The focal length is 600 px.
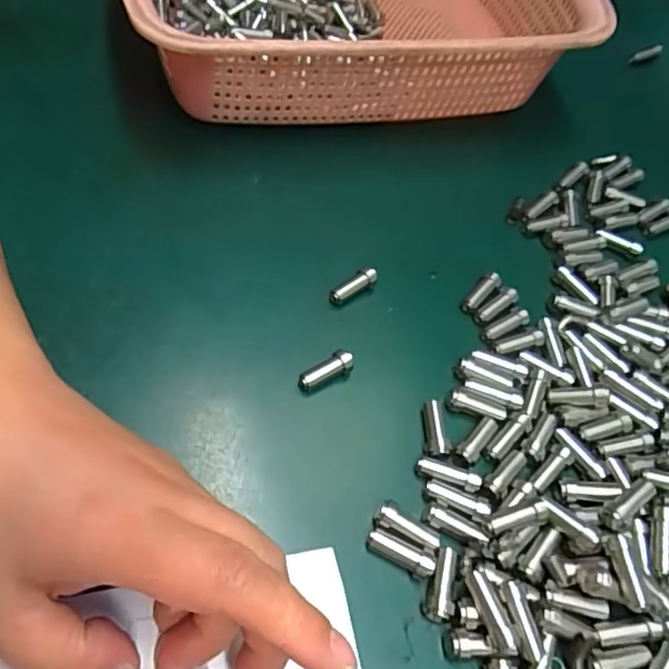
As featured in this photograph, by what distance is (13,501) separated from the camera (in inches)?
6.78

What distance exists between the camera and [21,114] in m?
0.376

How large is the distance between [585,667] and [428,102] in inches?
12.11

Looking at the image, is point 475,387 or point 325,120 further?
point 325,120

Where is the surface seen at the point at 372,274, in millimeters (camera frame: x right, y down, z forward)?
(19, -32, 317)

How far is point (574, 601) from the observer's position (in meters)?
0.249

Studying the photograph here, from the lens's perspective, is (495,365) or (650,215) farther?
(650,215)

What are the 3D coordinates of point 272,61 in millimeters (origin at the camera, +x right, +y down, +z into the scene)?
(-34, -149, 319)

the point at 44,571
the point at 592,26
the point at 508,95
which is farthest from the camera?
the point at 508,95

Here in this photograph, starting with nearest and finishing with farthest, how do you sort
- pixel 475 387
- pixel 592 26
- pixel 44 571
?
pixel 44 571
pixel 475 387
pixel 592 26

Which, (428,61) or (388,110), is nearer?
(428,61)

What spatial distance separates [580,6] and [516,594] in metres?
0.348

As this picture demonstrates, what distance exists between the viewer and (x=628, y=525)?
264 millimetres

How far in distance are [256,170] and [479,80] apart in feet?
0.483

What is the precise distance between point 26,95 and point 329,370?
288 millimetres

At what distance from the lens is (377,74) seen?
1.136 feet

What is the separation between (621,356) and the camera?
1.050ft

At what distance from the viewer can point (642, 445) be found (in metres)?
0.295

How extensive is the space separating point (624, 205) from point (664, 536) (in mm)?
211

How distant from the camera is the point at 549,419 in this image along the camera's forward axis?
29.4 cm

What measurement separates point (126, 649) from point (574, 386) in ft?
0.747

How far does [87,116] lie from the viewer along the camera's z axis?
1.231ft

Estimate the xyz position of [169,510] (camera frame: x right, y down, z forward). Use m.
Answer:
(-0.049, 0.052, 0.177)
